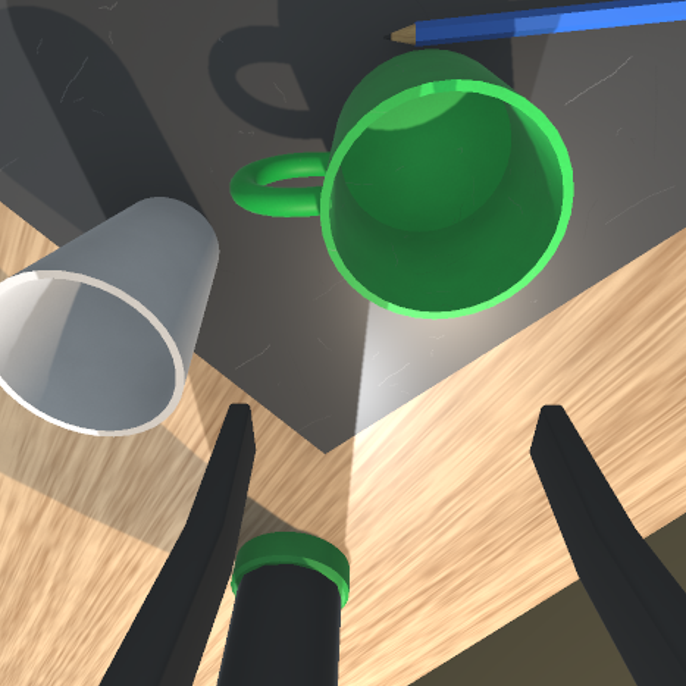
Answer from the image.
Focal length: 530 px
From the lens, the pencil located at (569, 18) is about 193 millimeters away.
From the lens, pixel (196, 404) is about 326 millimeters away.
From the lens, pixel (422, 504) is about 370 millimeters away.
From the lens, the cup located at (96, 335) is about 231 millimeters away.
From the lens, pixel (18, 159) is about 240 millimeters away.
